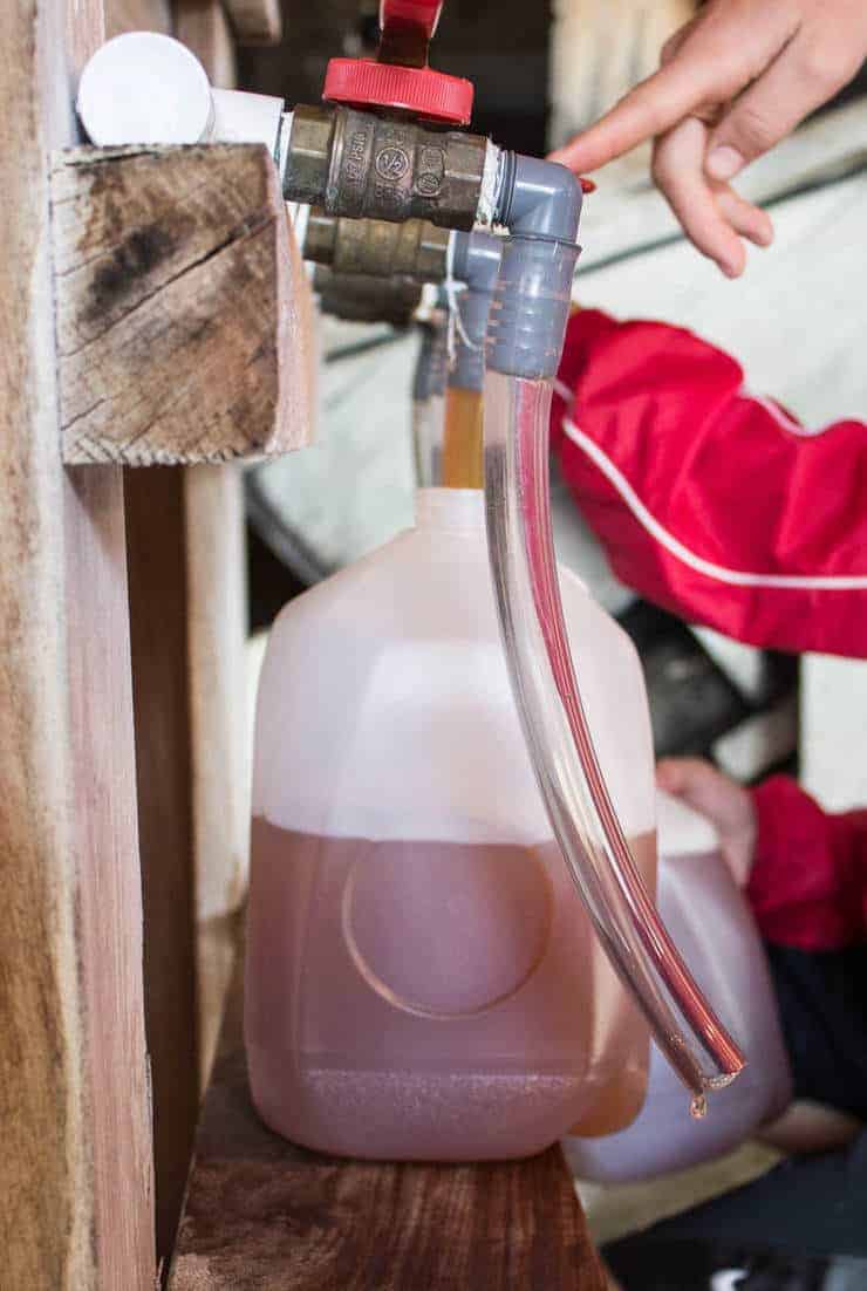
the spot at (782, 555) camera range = 41.5in
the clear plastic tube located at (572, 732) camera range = 26.2in
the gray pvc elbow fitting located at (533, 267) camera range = 25.2in
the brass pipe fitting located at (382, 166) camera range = 23.5in
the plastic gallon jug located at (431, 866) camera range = 31.7in
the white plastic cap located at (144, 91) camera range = 21.9in
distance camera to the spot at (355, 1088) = 32.1in
